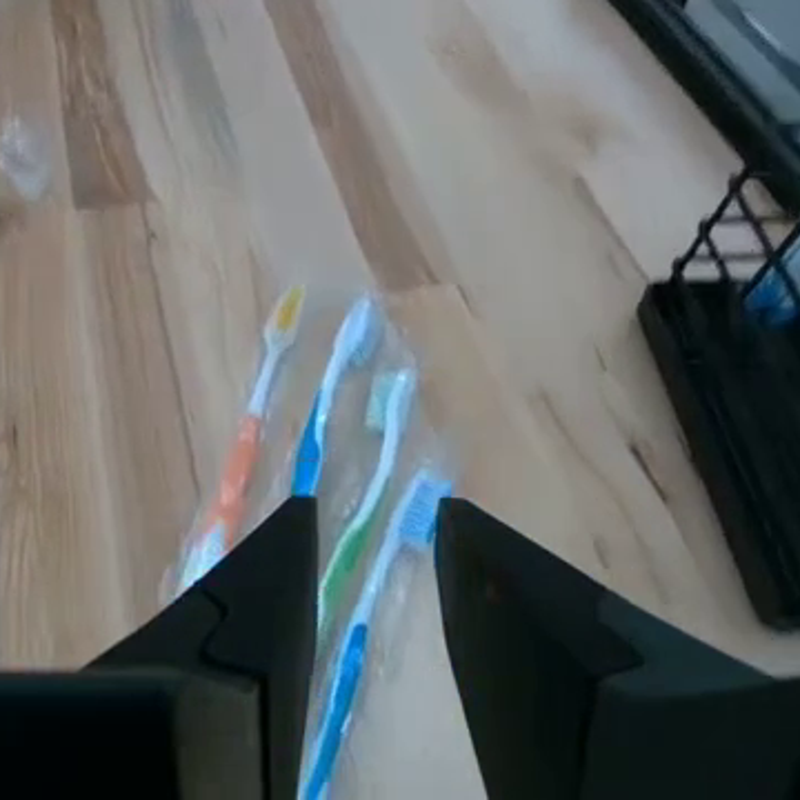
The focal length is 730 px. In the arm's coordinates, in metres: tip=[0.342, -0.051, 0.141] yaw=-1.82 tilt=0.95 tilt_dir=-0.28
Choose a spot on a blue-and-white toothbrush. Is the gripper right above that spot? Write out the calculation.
Blue-and-white toothbrush: at (361, 330)
Where the gripper would land: (323, 714)
Gap right in the image ≈ 0.018 m
Gap up in the image ≈ 0.158 m
Image right, in the arm's axes = (cos(yaw), sin(yaw)) = (cos(-1.82), sin(-1.82)) = (-0.247, -0.969)
Image up, in the arm's axes = (-sin(yaw), cos(yaw)) = (0.969, -0.247)
Move = gap right × image right + gap up × image up = 0.018 × (-0.247, -0.969) + 0.158 × (0.969, -0.247) = (0.149, -0.056) m
New position = tip + move = (0.342, -0.051) + (0.149, -0.056) = (0.491, -0.107) m
Length of the move = √(0.149² + (-0.056)²) = 0.159 m
Lined up (within 0.02 m)? 0.159 ≥ 0.02, so no
